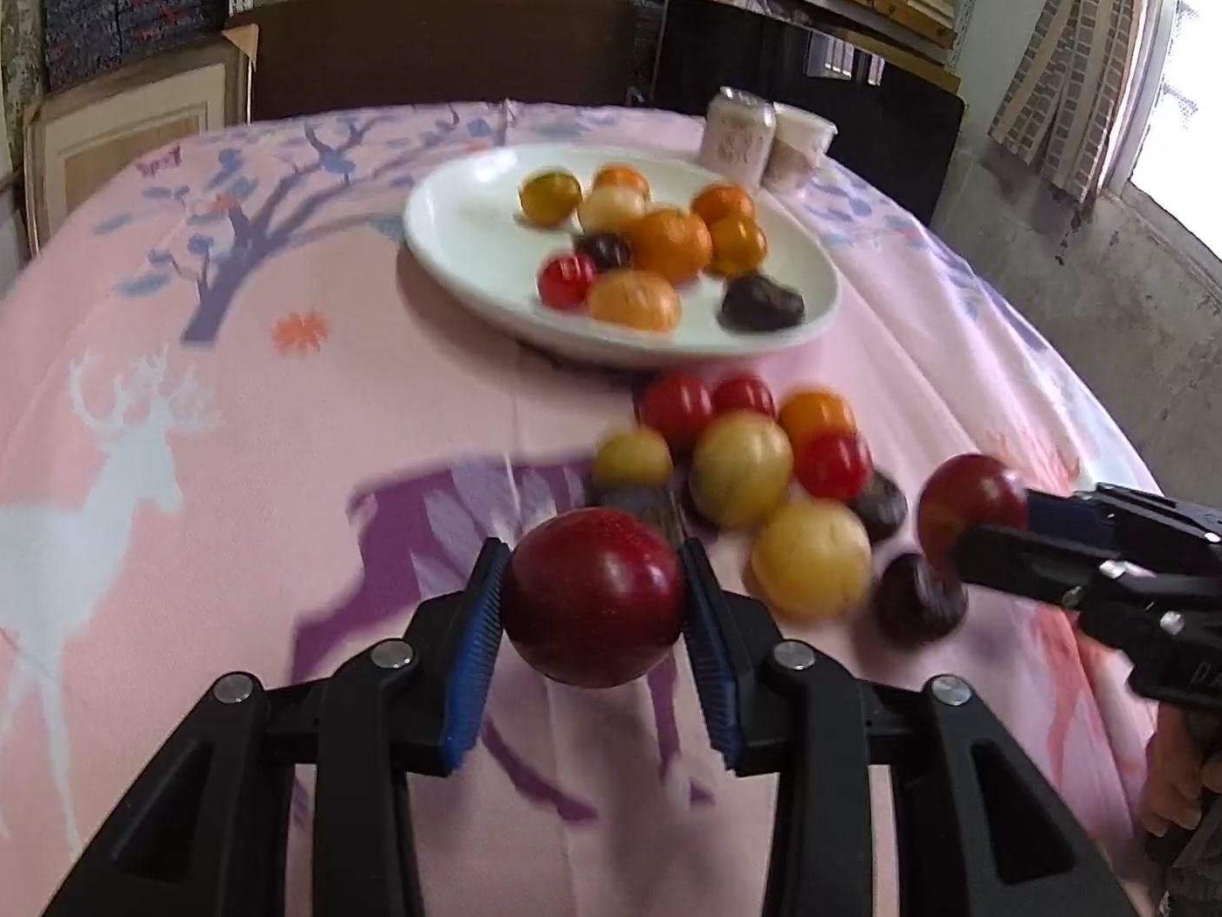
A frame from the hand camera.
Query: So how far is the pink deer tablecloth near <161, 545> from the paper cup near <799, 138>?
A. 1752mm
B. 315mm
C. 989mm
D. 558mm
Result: D
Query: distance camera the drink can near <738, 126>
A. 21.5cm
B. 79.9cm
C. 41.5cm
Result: C
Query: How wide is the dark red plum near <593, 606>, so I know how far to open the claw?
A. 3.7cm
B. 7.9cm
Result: A
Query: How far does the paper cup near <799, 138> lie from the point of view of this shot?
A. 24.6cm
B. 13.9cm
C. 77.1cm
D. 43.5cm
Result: D
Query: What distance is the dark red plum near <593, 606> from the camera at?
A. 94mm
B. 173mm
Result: A
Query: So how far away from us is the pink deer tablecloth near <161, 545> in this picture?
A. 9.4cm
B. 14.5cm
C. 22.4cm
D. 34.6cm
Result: B
